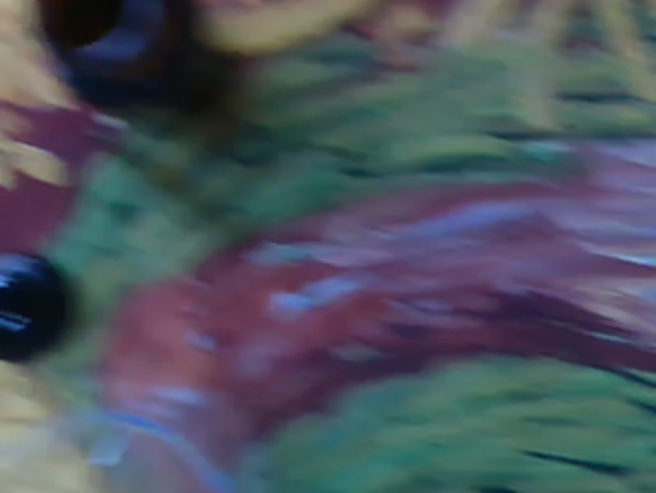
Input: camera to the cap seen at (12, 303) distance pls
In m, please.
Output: About 0.406 metres.
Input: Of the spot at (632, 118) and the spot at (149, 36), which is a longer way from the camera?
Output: The spot at (632, 118).
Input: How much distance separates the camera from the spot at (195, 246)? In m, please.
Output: About 0.407 metres.
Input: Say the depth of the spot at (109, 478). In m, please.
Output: About 0.407 metres.
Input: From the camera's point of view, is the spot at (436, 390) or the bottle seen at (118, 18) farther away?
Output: The spot at (436, 390).
